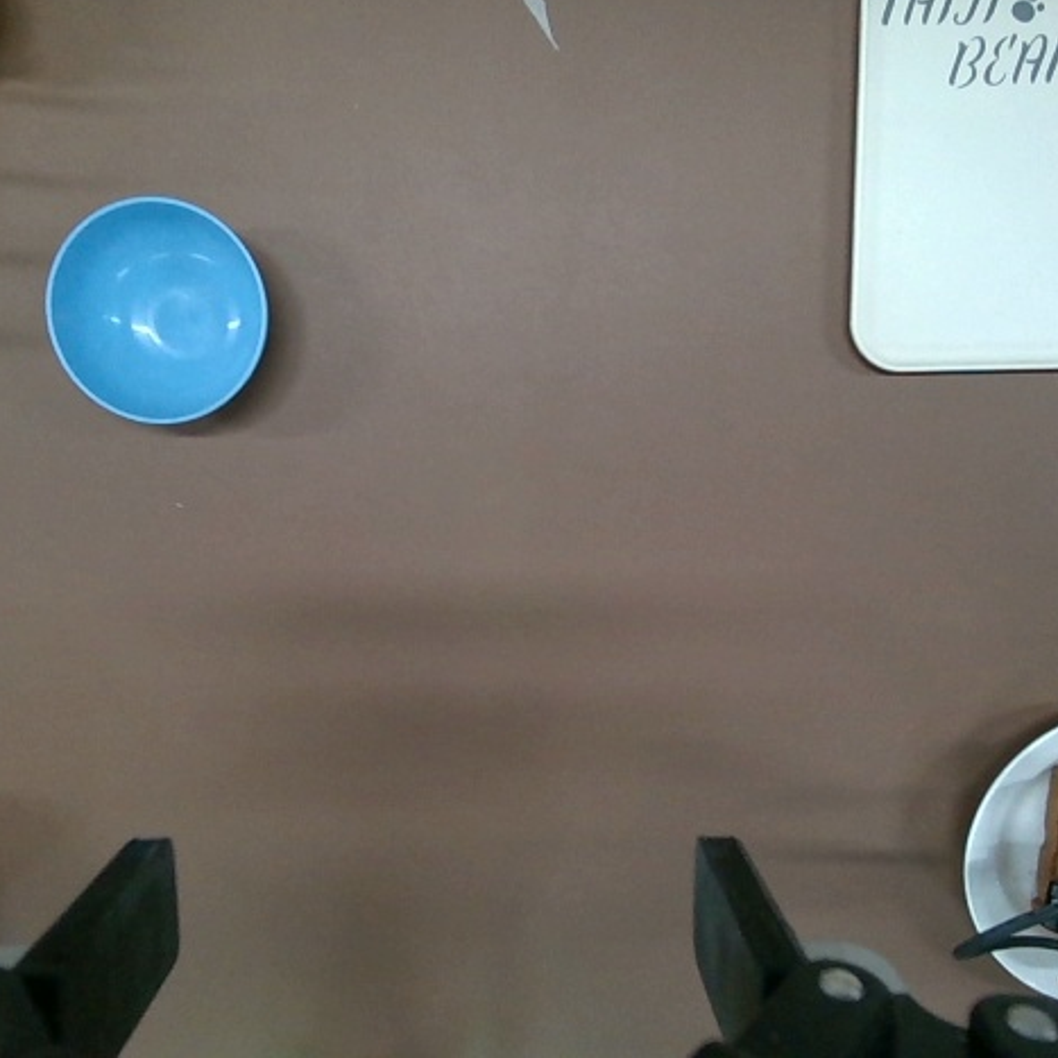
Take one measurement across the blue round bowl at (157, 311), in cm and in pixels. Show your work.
Actual size ≈ 13.8 cm
Opposite edges: (157, 198), (157, 424)
Apparent size = 424 - 198 = 226 px
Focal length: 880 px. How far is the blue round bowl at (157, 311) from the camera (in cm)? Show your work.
Depth = focal length * actual size / apparent size = 880 * 13.8 / 226 = 53.7 cm
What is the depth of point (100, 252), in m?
0.543
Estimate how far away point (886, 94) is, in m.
0.555
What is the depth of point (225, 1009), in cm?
64.8
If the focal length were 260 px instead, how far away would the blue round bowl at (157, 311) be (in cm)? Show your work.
Depth = focal length * actual size / apparent size = 260 * 13.8 / 226 = 15.9 cm
